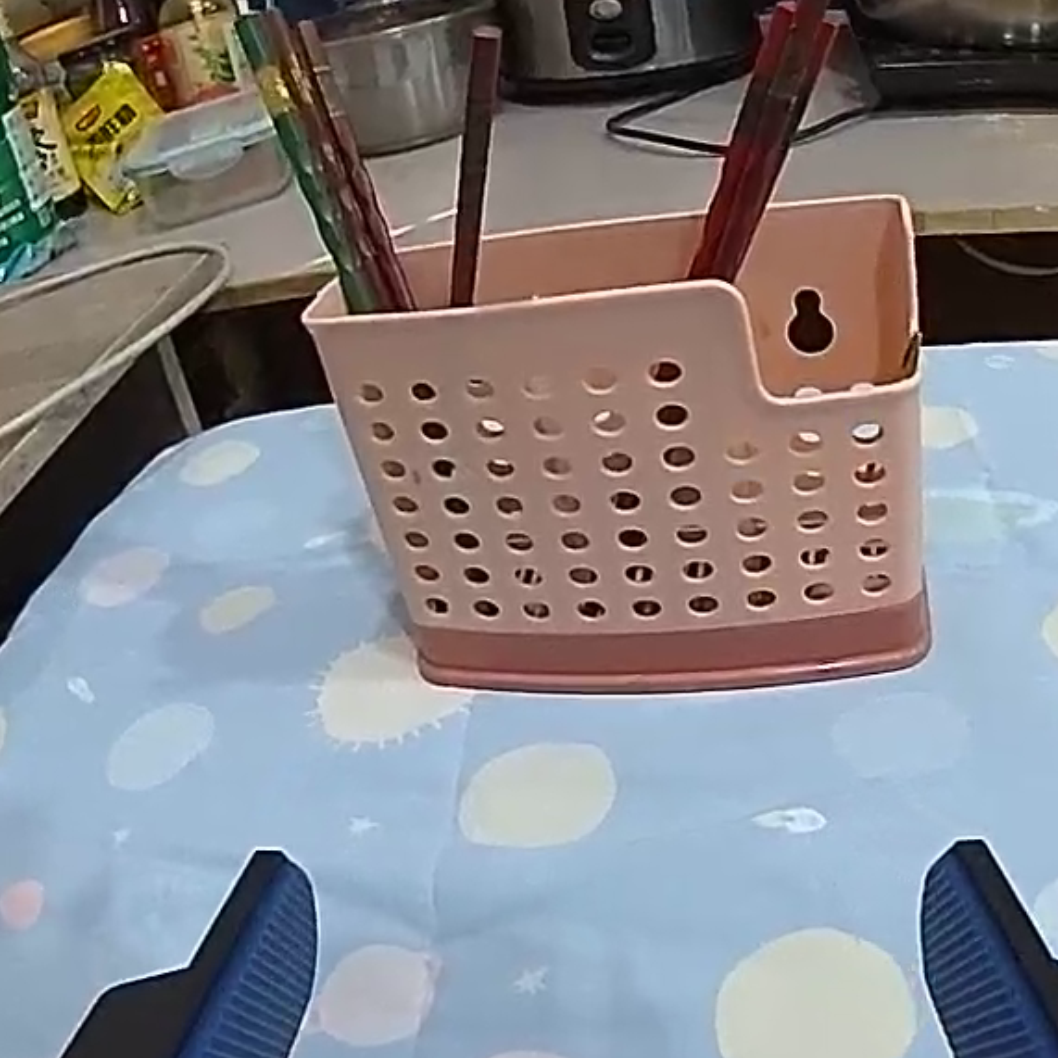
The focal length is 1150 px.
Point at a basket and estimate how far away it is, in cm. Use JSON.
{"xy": [627, 473], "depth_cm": 35.0}
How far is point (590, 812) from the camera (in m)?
0.36
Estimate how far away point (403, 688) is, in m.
0.42
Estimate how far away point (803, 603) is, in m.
0.38
